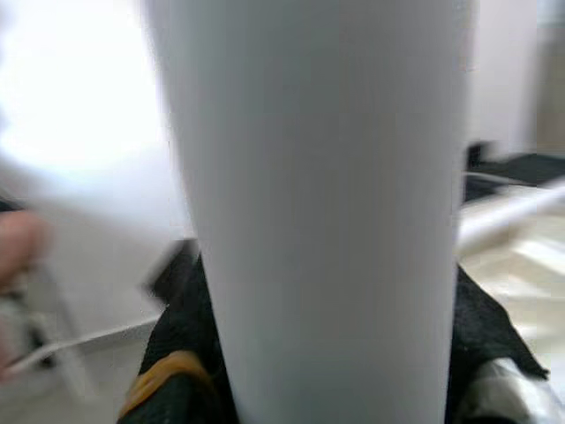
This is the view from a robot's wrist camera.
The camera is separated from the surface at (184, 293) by 7cm.
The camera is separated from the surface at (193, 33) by 5cm.
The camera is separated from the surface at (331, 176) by 5cm.
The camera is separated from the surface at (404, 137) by 5cm.
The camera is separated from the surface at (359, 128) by 5cm.
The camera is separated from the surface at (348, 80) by 5cm.
